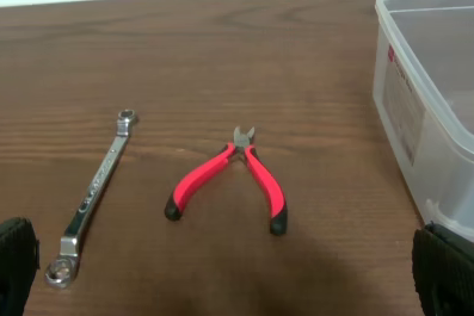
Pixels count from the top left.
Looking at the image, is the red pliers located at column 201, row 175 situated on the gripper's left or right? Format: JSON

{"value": "left"}

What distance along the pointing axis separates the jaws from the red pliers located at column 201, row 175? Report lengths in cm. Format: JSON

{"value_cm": 17}

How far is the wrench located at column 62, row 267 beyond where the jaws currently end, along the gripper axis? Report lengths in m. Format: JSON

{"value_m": 0.11}

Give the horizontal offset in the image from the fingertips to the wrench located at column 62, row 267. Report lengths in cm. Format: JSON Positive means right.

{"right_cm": -11}

